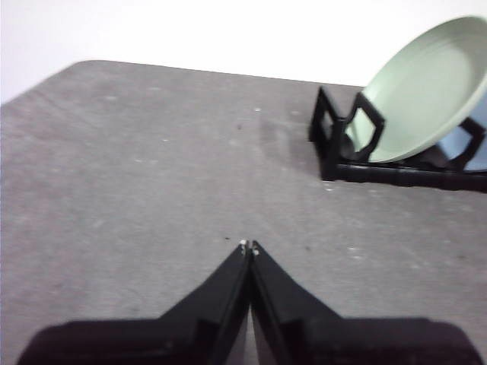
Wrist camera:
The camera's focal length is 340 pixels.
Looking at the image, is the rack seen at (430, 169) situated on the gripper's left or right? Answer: Right
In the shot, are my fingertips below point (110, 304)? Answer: No
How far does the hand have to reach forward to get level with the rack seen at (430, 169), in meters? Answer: 0.300 m
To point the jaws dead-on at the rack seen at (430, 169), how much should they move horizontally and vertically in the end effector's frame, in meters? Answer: Right by 0.221 m; down by 0.062 m
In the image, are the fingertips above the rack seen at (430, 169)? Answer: No
